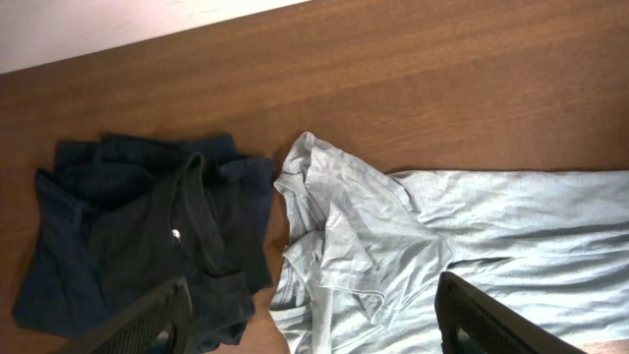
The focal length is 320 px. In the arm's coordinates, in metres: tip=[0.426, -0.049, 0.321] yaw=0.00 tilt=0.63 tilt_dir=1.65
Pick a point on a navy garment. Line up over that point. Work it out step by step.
Navy garment: pixel (110, 172)
Spot straight below the gripper: (329, 248)
Gap right in the image ≈ -0.270 m
Gap up in the image ≈ 0.089 m
Image right, in the arm's axes = (cos(yaw), sin(yaw)) = (cos(0.00), sin(0.00)) = (1.000, 0.000)
Image up, in the arm's axes = (-sin(yaw), cos(yaw)) = (0.000, 1.000)
Move = gap right × image right + gap up × image up = -0.270 × (1.000, 0.000) + 0.089 × (0.000, 1.000) = (-0.270, 0.089) m
New position = tip + move = (0.426, -0.049) + (-0.270, 0.089) = (0.156, 0.040) m
Length of the move = √((-0.270)² + 0.089²) = 0.284 m
Lined up before moving (within 0.02 m)? 0.284 ≥ 0.02, so no
